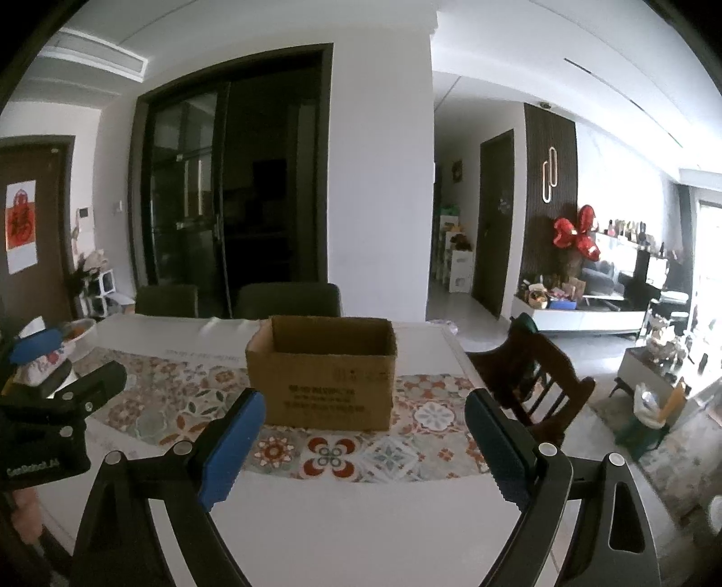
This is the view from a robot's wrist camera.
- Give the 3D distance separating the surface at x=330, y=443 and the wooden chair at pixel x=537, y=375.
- 21.2 inches.
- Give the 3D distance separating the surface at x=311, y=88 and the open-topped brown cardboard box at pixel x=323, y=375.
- 71.3 inches.
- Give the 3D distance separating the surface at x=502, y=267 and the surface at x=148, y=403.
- 123.1 inches.
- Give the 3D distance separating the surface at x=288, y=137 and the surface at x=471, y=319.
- 97.0 inches.
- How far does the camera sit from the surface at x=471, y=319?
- 113.0 inches.
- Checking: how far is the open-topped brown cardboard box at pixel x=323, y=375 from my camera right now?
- 15.7 inches.
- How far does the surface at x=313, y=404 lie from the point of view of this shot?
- 16.5 inches.
